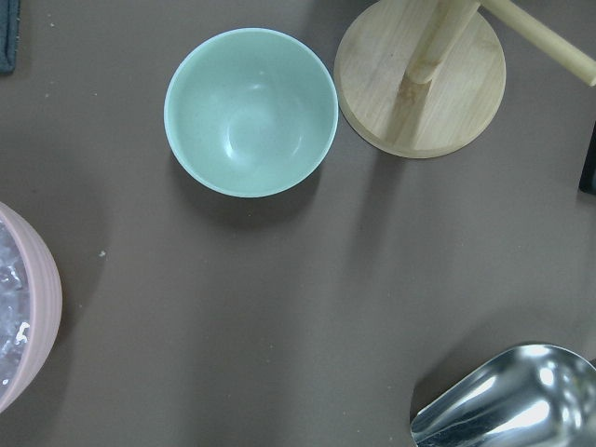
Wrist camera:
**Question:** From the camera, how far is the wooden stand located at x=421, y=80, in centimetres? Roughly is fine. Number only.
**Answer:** 37

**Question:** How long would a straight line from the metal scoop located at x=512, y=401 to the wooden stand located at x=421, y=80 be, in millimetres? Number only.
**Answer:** 272

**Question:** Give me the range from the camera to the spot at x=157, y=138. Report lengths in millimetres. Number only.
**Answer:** 390

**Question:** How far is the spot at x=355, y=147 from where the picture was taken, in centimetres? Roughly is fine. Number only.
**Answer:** 38

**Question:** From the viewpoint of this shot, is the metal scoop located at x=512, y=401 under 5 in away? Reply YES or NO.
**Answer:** NO

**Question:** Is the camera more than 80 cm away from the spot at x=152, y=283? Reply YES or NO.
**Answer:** NO

